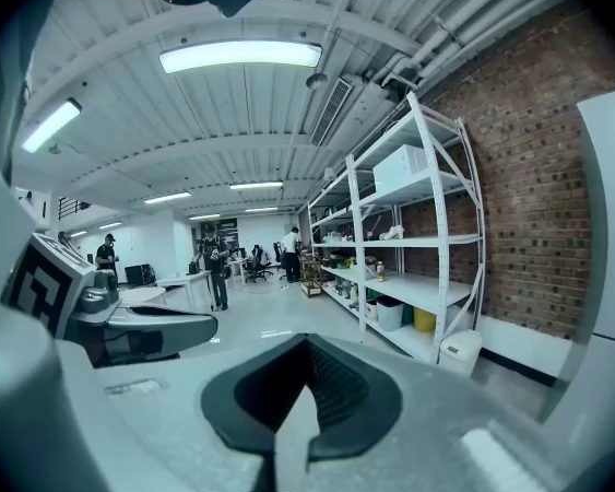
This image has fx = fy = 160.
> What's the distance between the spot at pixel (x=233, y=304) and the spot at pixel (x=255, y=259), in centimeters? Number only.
214
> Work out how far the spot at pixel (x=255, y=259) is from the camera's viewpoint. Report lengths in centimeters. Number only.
498
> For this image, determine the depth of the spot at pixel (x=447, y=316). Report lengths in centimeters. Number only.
126
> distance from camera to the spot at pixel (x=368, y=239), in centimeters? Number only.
180
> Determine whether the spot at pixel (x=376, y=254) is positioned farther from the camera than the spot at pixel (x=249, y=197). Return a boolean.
False
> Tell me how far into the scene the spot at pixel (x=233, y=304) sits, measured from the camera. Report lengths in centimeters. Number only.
297
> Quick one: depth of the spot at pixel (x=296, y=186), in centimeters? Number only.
485
